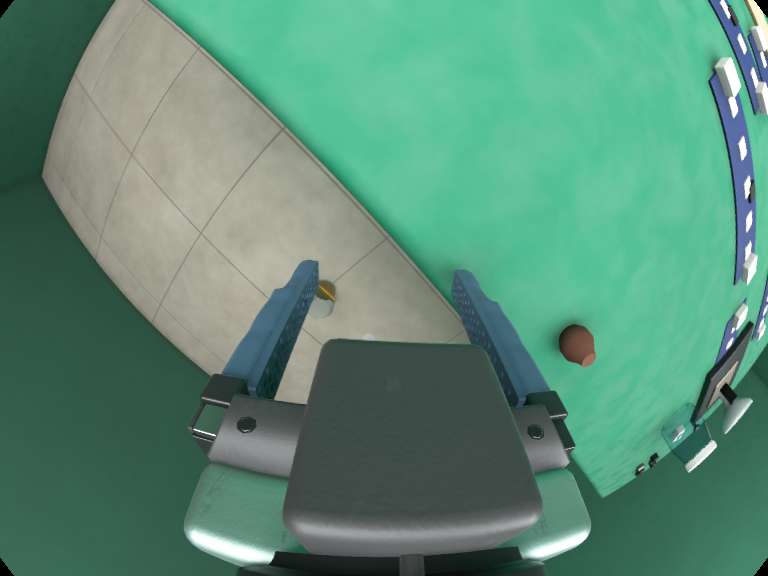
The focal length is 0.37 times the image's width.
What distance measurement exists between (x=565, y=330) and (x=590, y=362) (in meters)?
0.04

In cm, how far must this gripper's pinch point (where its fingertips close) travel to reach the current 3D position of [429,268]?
2.9

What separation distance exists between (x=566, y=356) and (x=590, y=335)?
26 mm

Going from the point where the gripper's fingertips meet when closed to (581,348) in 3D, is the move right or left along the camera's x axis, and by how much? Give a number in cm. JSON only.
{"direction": "right", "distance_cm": 14.9}

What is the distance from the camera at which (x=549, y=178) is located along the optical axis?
14.6 cm

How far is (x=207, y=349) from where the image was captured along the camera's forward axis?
1.18 m

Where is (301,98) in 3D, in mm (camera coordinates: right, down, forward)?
(-45, -104, 126)

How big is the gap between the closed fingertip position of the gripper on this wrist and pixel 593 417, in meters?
0.34

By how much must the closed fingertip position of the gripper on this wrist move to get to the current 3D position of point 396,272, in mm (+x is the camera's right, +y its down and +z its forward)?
(42, -48, 822)

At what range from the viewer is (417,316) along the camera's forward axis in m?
1.08

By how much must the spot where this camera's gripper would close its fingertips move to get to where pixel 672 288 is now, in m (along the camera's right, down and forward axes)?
(0.295, 0.007, 0.014)

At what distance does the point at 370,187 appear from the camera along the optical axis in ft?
0.50

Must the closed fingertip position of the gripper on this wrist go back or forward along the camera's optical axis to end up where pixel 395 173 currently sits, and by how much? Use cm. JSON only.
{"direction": "back", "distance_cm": 2.1}

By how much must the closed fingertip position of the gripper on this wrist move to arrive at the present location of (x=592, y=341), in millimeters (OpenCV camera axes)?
(162, 48, 9)

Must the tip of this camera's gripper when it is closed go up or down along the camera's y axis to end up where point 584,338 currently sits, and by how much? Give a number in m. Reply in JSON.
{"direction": "down", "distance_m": 0.045}

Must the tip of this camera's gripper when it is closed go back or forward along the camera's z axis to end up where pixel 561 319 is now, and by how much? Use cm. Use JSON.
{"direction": "forward", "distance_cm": 2.7}

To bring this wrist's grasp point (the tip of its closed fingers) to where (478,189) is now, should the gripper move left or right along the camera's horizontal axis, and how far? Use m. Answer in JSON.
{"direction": "right", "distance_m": 0.053}

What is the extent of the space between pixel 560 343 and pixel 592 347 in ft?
0.09

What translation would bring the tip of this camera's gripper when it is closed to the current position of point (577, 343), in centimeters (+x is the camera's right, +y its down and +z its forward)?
(14.7, 4.9, 1.1)

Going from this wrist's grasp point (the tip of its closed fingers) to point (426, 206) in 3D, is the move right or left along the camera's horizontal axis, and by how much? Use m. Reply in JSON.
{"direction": "right", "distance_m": 0.023}
